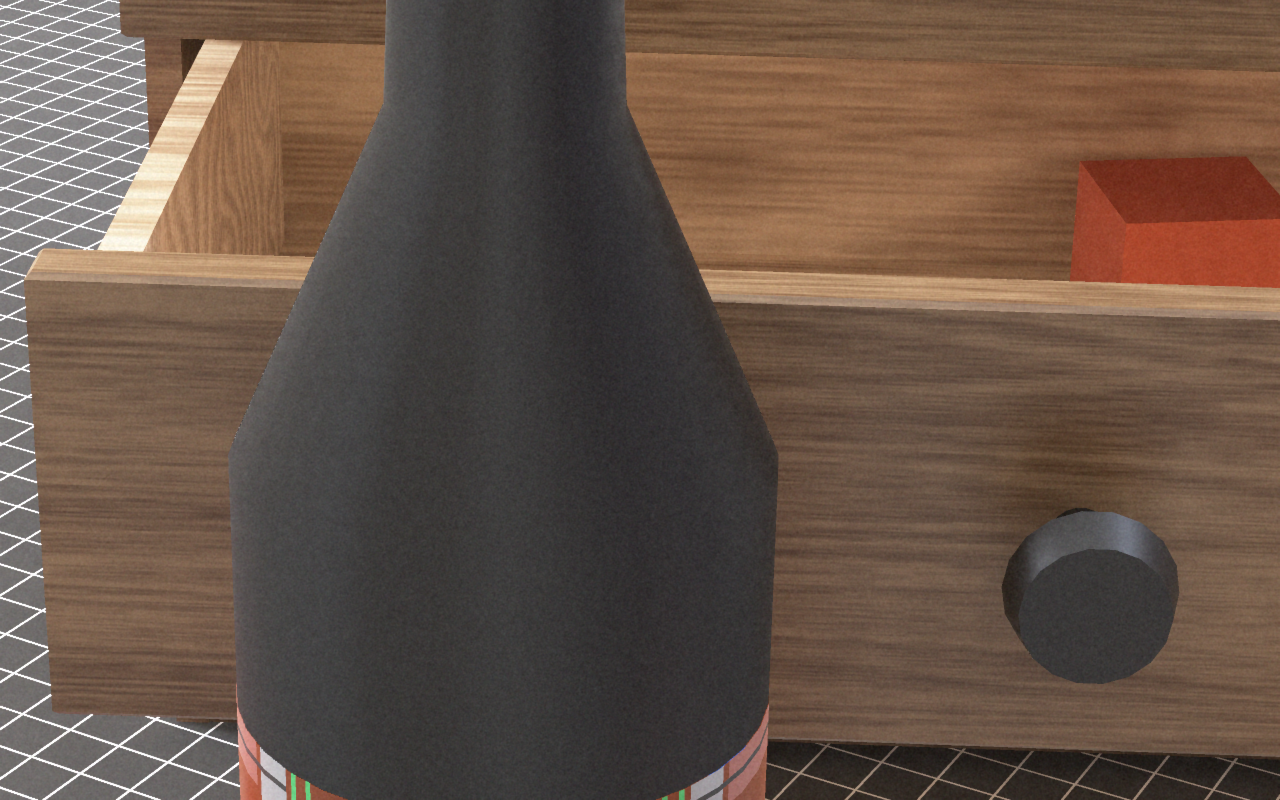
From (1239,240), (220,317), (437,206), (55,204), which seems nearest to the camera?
(437,206)

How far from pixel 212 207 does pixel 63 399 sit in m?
0.120

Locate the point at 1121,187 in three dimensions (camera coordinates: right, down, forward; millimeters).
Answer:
(102, -45, 666)

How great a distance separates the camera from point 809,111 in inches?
28.03

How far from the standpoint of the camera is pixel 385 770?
0.416 meters

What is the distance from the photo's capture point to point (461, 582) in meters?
0.401

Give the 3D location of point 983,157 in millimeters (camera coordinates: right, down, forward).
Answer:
(78, -55, 715)

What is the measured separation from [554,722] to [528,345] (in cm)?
5.0

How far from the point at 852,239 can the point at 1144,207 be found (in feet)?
0.292

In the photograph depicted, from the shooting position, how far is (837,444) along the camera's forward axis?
509 mm

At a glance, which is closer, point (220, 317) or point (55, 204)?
point (220, 317)

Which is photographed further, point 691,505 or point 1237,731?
point 1237,731

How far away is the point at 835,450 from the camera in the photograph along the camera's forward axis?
50.9 centimetres

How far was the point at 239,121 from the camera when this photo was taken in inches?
25.79

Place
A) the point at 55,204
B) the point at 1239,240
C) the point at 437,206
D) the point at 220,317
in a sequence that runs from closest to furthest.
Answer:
the point at 437,206 < the point at 220,317 < the point at 1239,240 < the point at 55,204

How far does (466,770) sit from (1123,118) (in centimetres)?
34.4

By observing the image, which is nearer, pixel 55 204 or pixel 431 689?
pixel 431 689

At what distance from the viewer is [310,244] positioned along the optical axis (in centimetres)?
72.7

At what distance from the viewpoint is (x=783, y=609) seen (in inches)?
20.54

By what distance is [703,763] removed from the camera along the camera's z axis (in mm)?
426

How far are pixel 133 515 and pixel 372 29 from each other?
4.26 inches

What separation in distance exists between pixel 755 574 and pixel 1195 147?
317 mm

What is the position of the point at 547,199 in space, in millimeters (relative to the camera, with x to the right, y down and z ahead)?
(-12, -26, 401)
